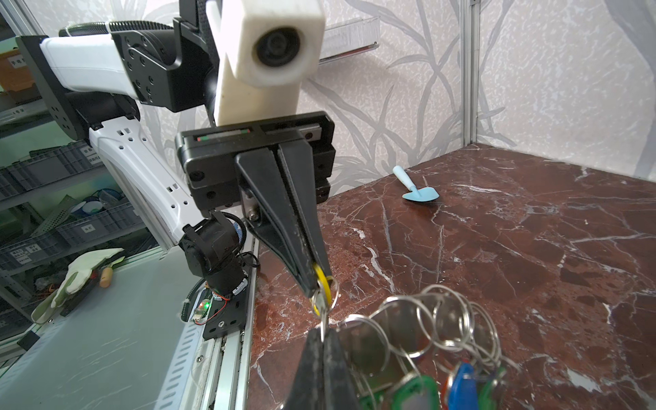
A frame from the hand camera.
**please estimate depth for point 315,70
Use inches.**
I'd say 4.0 inches.

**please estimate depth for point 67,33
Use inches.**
I'd say 10.5 inches.

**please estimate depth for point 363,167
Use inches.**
I'd say 30.3 inches.

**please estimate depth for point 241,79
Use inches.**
I'd say 3.6 inches.

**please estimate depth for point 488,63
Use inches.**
I'd say 25.4 inches.

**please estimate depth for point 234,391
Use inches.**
I'd say 11.8 inches.

